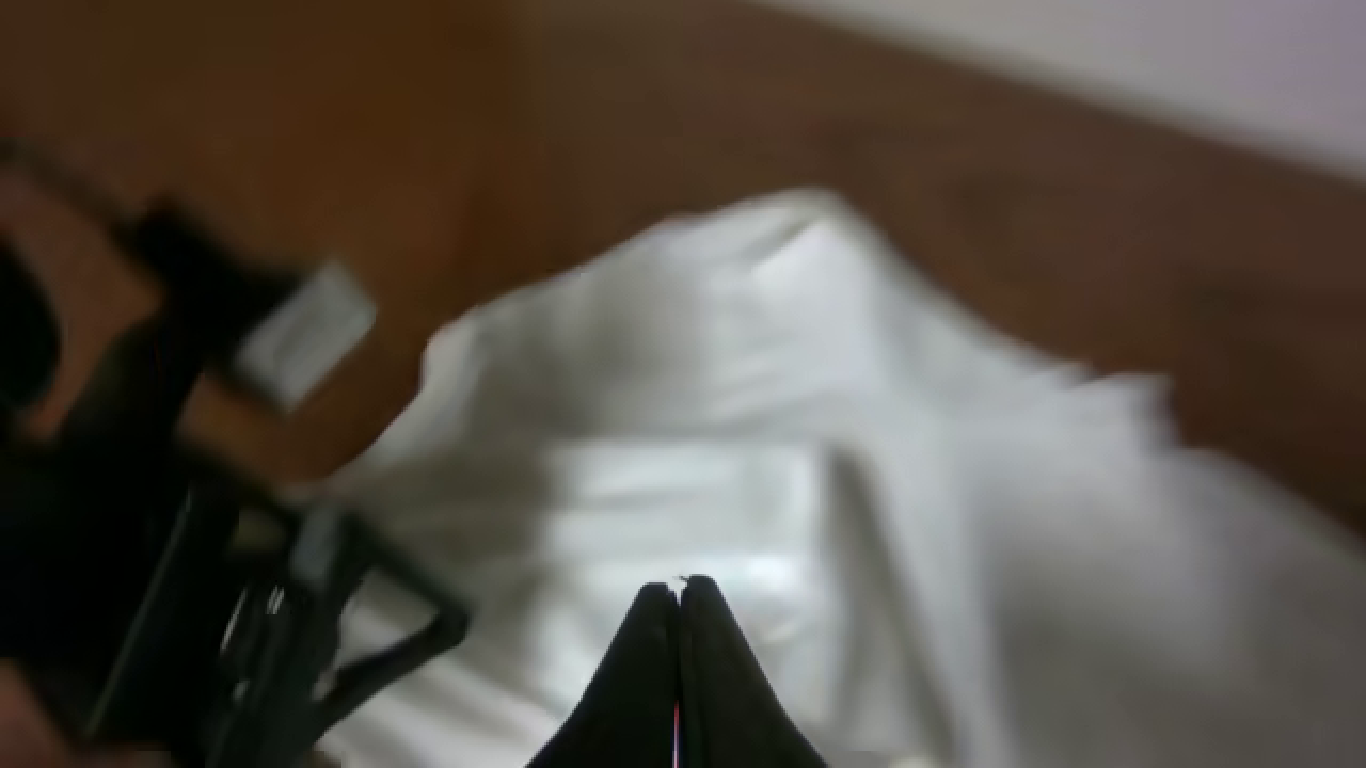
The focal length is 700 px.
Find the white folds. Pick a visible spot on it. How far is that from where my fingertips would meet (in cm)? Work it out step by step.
Where the fingertips would meet: pixel (675, 635), depth ≈ 9.5 cm
White folds: pixel (856, 427), depth ≈ 27.4 cm
Ahead = object depth − fingertip depth = 27.4 − 9.5 = 17.9 cm
Right of the fingertips ≈ 7.2 cm
Down from the fingertips ≈ -1.6 cm
Total distance = √(ahead² + right² + down²) = √(17.9² + 7.2² + (-1.6)²) = 19.4 cm
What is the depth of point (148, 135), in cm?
48.6
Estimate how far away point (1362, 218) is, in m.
0.284
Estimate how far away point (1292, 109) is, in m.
0.314
